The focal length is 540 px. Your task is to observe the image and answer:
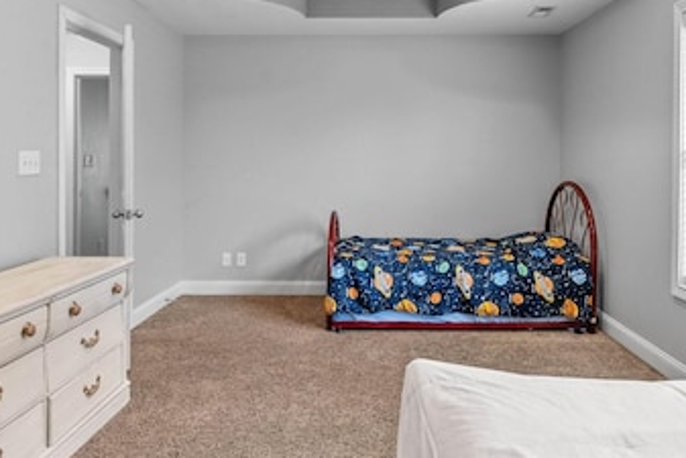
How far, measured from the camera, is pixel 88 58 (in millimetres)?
5250

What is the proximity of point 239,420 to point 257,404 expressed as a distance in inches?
6.9

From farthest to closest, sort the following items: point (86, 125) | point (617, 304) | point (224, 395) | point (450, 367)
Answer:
point (86, 125)
point (617, 304)
point (224, 395)
point (450, 367)

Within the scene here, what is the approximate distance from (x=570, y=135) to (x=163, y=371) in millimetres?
3548

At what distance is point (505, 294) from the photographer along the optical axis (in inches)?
152

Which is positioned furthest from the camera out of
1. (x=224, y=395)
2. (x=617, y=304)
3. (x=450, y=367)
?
(x=617, y=304)

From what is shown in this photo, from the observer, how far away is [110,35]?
338 centimetres

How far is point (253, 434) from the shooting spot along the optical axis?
2564 millimetres

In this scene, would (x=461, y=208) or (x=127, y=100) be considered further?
(x=461, y=208)

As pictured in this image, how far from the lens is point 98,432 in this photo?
259cm

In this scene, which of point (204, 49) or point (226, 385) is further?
point (204, 49)

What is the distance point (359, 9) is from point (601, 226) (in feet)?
8.17

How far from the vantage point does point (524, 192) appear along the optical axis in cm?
475

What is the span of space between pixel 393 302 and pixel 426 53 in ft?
7.34

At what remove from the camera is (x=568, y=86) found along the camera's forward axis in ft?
14.4

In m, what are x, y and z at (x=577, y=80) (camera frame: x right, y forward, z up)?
(1.93, 4.21, 1.23)

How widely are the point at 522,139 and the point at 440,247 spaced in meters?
1.33

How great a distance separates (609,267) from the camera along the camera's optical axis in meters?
3.77

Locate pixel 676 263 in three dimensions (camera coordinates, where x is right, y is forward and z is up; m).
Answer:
(1.85, 2.93, -0.18)

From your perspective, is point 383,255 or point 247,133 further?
point 247,133

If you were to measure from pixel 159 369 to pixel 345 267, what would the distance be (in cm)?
134

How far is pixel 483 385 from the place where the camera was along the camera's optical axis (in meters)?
1.41

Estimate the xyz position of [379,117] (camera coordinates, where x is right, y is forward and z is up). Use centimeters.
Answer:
(34, 474, 103)
